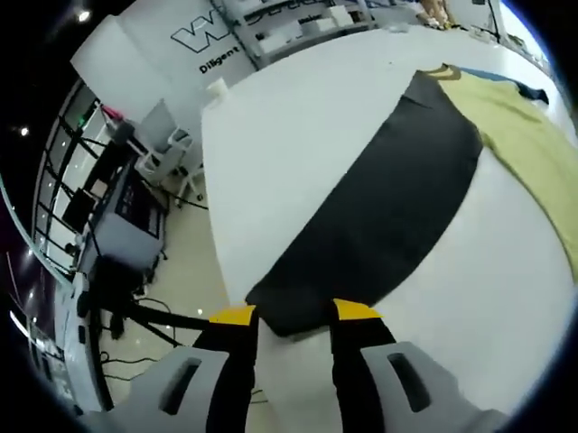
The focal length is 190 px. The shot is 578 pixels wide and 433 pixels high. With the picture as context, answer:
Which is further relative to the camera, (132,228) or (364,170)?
(132,228)

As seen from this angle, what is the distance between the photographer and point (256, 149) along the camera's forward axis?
0.962ft

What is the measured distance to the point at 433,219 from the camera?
0.132 metres

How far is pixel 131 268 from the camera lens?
4.692 feet

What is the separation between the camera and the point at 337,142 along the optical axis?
228 mm

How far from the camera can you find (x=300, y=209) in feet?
0.650

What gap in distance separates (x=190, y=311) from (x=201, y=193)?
1.107 m

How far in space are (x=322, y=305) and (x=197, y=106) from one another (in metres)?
2.536

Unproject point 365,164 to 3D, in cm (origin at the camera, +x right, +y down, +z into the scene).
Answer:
(7.7, -5.4, 18.8)

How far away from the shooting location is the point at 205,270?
1260mm

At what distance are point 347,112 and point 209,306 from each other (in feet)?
4.293

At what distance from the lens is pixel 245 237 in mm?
209

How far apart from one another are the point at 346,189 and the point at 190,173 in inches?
79.12

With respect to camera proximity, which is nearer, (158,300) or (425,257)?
(425,257)

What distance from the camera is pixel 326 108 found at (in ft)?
0.920

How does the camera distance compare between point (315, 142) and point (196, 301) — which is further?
point (196, 301)

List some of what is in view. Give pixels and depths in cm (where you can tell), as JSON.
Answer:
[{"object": "grey equipment cart", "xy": [123, 225]}, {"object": "white table", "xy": [298, 127], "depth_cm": 28.0}]

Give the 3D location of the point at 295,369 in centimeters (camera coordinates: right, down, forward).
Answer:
(0.2, 12.5, 11.9)
